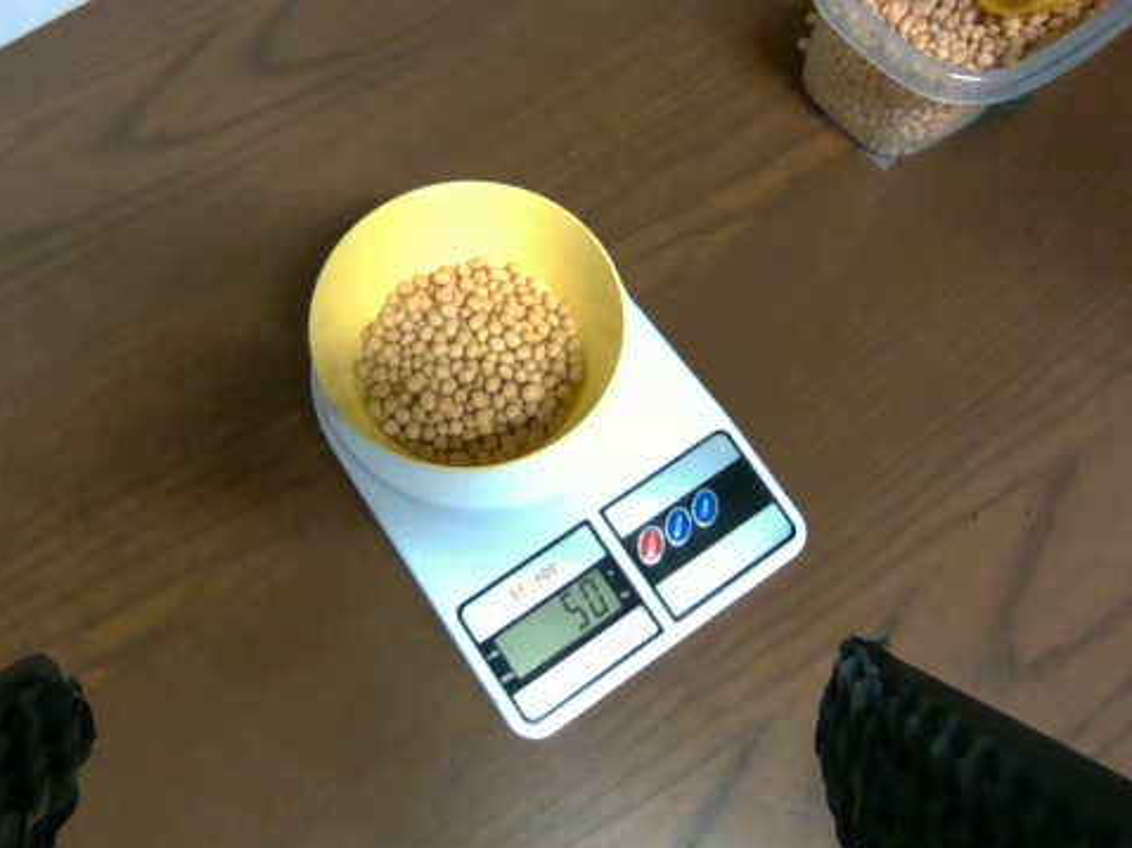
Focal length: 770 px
Compared to 20 centimeters, is the bowl wider?
A) Yes
B) No
=> B) No
